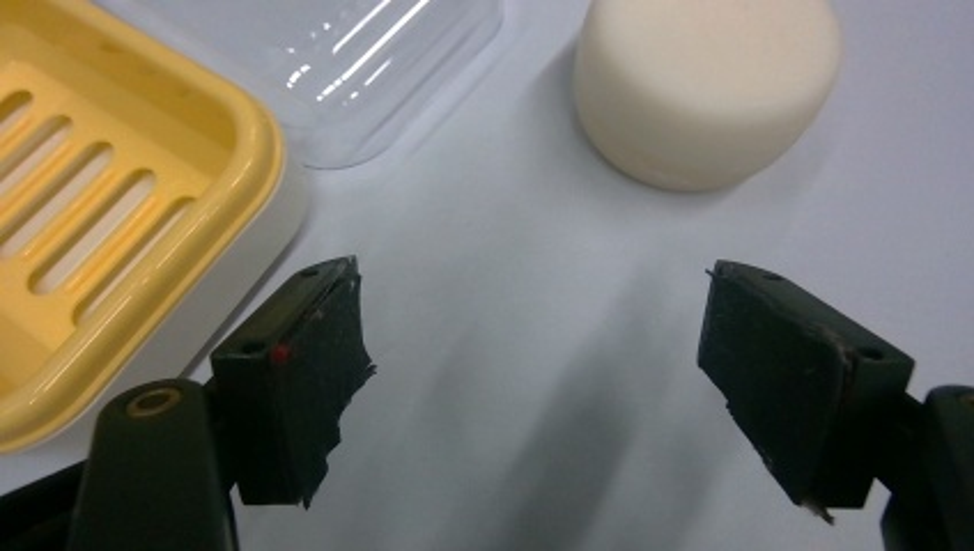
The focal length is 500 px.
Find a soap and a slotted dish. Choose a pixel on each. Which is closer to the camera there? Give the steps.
Soap: pixel (708, 88), depth ≈ 11.5 cm
Slotted dish: pixel (116, 207), depth ≈ 14.0 cm
Comparison: 11.5 < 14.0
Closer to the camera: soap
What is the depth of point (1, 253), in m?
0.135
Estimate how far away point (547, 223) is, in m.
0.144
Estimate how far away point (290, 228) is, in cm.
13.1
